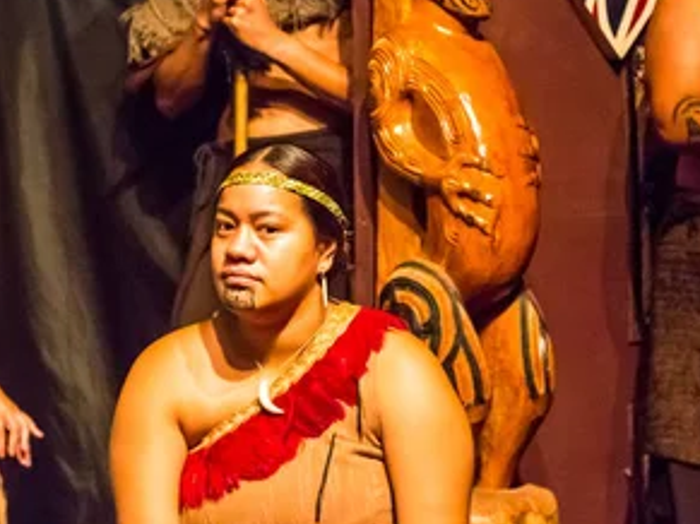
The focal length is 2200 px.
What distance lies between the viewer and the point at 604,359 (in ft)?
14.2

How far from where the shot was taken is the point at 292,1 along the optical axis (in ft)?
14.7

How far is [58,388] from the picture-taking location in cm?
519

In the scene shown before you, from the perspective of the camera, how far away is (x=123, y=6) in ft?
16.6

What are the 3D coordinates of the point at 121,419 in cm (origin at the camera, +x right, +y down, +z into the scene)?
(-33, 22, 315)

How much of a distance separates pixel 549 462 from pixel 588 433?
0.33 ft

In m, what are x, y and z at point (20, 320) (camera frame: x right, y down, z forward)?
(-0.78, 0.14, 5.23)

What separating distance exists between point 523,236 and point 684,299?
463 mm

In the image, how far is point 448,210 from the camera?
3826 millimetres

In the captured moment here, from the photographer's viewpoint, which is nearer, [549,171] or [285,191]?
[285,191]

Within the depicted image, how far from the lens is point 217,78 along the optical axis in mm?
4849

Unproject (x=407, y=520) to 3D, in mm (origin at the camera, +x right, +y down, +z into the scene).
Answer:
(80, 361, 3080)

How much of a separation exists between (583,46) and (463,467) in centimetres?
138

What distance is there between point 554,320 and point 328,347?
3.82 ft

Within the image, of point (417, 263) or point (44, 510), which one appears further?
point (44, 510)

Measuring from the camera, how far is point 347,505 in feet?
10.3

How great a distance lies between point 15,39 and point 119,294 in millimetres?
660

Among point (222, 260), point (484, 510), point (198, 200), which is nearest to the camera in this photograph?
point (222, 260)

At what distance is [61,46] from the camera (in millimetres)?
5142

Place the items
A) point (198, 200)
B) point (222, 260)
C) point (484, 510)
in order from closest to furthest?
point (222, 260) → point (484, 510) → point (198, 200)

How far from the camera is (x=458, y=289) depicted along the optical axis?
3.83 m

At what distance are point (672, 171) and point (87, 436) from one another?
1.63 metres
